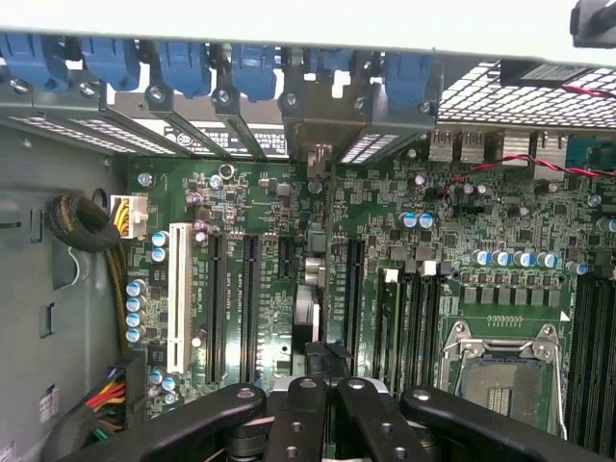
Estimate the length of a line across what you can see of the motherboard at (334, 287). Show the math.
Actual size ≈ 27.3 cm
Edge pixels: (129, 278), (575, 299)
Size in pixels = sqrt((575 - 129)^2 + (299 - 278)^2) = 446 px
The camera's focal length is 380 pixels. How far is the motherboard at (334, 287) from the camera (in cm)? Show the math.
Distance from the camera = focal length * actual size / size in pixels = 380 * 27.3 / 446 = 23.3 cm
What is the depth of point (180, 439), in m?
0.081
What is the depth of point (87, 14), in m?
0.072
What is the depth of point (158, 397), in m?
0.228
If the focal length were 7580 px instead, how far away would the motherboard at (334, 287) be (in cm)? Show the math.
Distance from the camera = focal length * actual size / size in pixels = 7580 * 27.3 / 446 = 464.0 cm
